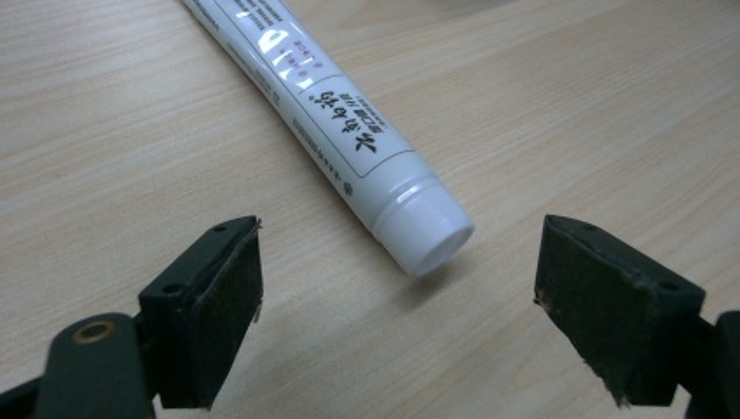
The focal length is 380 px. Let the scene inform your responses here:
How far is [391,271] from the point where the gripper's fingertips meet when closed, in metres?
0.03

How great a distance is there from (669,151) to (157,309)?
0.707 feet

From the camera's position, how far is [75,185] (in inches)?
5.40

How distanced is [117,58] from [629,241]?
0.768 ft

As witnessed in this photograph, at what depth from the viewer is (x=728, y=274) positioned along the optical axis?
0.481 feet

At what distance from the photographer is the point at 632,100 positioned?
0.19 m

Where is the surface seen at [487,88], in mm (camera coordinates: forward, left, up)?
(186, -58, 60)

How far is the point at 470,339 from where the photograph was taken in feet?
0.41

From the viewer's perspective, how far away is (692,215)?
16.0 cm

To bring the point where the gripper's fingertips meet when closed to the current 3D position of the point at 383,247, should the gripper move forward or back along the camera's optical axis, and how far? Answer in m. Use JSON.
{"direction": "forward", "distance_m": 0.024}

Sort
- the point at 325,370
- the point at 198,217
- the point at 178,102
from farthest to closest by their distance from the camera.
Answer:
the point at 178,102, the point at 198,217, the point at 325,370

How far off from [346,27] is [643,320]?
18.8 cm

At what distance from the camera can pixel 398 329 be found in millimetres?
124

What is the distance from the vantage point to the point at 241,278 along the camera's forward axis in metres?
0.08

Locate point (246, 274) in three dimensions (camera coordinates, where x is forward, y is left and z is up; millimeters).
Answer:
(85, 28, -15)

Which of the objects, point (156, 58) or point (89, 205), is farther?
point (156, 58)

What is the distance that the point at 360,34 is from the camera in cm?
19.7

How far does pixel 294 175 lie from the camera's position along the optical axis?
0.489 ft

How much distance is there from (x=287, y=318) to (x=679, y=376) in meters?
0.10

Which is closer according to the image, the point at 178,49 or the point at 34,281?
the point at 34,281

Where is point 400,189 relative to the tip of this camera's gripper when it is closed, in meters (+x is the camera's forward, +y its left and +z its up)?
(0.006, 0.000, 0.014)

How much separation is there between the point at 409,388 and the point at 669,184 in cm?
14.8

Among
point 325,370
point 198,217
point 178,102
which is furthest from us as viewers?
point 178,102

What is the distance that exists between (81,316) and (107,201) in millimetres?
42

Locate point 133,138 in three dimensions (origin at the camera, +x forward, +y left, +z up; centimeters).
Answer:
(15.0, 9.4, 2.8)

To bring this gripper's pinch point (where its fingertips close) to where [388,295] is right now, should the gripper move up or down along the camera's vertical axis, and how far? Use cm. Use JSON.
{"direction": "down", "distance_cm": 2.2}
